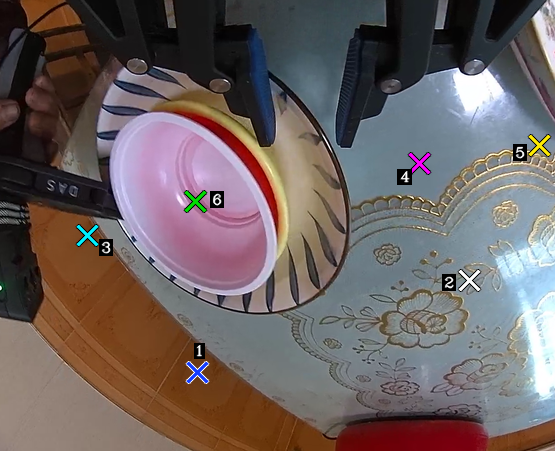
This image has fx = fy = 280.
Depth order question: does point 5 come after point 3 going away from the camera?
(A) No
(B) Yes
A
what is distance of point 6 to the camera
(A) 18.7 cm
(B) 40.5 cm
A
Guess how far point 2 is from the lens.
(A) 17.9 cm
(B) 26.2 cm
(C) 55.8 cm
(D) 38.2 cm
A
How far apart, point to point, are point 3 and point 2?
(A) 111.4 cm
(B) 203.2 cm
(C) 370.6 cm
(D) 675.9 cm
A
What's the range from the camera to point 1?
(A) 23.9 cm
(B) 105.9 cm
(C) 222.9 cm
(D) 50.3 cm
B
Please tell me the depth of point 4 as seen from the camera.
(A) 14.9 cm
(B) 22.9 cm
A
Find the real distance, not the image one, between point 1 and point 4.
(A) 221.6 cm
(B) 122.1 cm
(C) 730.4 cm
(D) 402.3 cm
B
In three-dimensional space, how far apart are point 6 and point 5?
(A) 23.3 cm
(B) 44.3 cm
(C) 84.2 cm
A
